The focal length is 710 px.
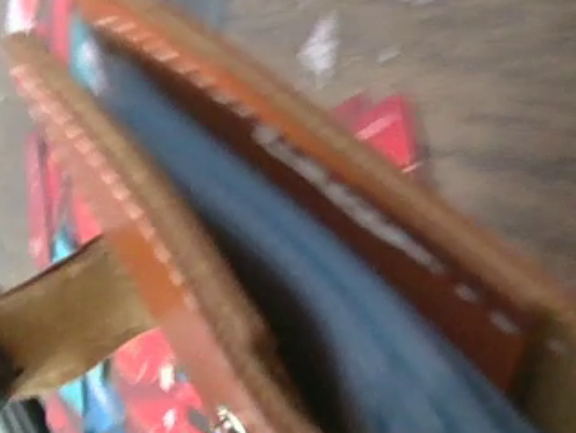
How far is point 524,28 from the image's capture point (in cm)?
13.4

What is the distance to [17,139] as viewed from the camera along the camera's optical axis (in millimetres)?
529

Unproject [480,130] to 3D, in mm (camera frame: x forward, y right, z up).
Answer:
(145, 40, 18)

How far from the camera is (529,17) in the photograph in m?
0.13

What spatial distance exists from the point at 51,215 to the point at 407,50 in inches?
13.62

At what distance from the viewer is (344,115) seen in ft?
0.61

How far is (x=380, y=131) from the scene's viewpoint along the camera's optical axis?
0.17 metres

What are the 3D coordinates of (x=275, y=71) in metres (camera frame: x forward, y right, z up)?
(0.216, -0.003, 0.043)

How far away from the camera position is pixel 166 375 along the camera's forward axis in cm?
30.3

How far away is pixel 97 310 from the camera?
10.5 centimetres

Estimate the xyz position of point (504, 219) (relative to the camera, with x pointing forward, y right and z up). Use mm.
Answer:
(140, 44, 0)

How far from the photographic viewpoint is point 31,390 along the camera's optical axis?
107mm

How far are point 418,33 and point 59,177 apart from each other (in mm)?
323

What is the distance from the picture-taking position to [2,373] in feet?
0.34
